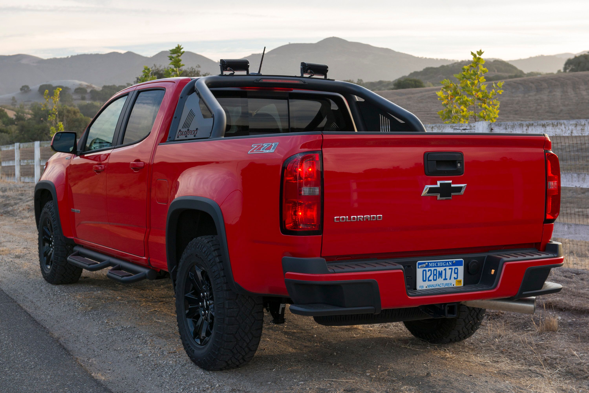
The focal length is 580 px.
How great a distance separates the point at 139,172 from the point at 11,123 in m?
62.4

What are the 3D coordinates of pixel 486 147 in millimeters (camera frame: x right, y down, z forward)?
(1188, -303, 3566)

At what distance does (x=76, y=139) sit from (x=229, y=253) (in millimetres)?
3184

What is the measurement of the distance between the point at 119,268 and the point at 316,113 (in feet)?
7.43

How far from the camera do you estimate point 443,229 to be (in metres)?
3.47

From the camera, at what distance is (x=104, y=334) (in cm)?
470

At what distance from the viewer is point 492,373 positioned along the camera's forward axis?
3.98 m

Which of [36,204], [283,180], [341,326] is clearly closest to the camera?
[283,180]

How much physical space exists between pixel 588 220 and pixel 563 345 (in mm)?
8741

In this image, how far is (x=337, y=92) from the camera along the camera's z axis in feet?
16.9

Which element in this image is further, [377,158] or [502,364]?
[502,364]

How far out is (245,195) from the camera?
3438 millimetres

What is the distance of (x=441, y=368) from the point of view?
405 cm

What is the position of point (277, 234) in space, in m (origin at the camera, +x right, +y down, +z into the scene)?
(-0.10, 0.22, 3.27)

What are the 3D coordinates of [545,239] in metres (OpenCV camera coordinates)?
(1.67, 0.29, 3.82)

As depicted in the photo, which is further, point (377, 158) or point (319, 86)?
point (319, 86)

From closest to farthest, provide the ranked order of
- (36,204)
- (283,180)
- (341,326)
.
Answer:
(283,180) < (341,326) < (36,204)

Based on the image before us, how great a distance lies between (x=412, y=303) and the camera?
10.9 feet

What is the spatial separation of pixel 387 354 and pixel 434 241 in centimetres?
126

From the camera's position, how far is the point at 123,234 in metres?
5.03

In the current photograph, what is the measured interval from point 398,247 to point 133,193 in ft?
7.98

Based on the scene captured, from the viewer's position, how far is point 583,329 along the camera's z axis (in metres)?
4.79

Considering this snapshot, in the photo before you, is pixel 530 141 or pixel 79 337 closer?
pixel 530 141
